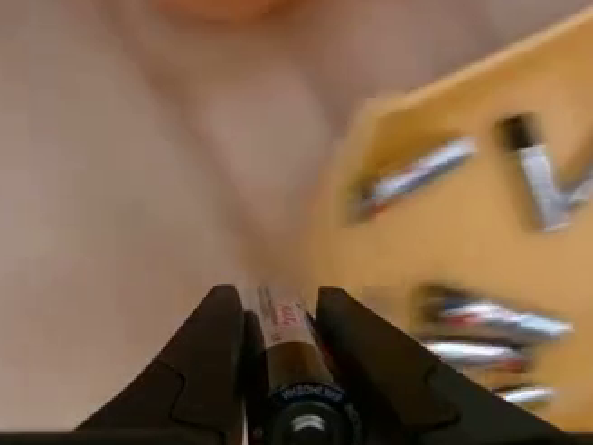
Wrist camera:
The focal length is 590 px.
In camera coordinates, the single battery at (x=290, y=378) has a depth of 7.0 cm.
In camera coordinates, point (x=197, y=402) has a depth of 6.2 cm.
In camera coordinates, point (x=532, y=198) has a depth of 22.7 cm.
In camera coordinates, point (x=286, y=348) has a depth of 7.9 cm.
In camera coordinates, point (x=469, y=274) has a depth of 21.9 cm.
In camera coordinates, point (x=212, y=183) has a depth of 19.9 cm.
